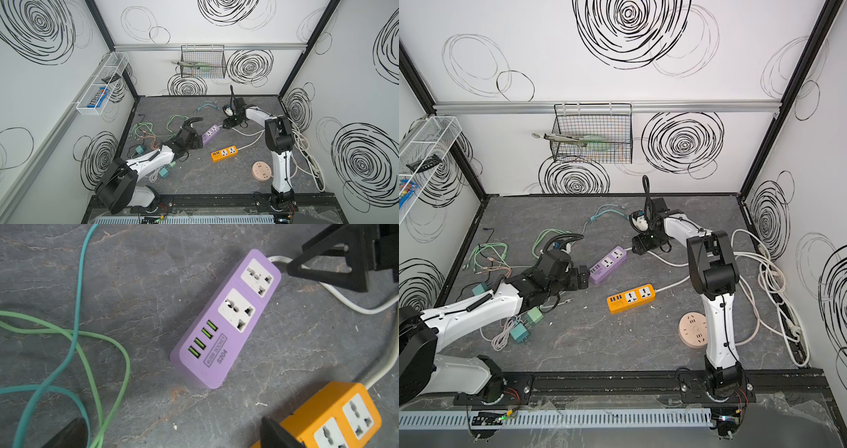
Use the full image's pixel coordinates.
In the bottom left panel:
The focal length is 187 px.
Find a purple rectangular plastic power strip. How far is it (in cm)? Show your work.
Position in the image: (197, 369)
Edges: (207, 302), (252, 331)
Size in pixels = √((252 - 207)² + (331 - 302)²) = 54 px
Physical size ≈ 5.3 cm
Distance = focal length · physical size / size in pixels = 187 · 5.3 / 54 = 18.4 cm
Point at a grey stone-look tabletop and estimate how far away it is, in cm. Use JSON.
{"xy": [169, 236], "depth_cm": 23.0}
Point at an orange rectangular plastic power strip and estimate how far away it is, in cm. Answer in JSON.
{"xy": [314, 410], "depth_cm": 20.3}
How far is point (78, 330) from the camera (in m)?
0.166
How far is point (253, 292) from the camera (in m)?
0.206
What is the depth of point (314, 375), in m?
0.239
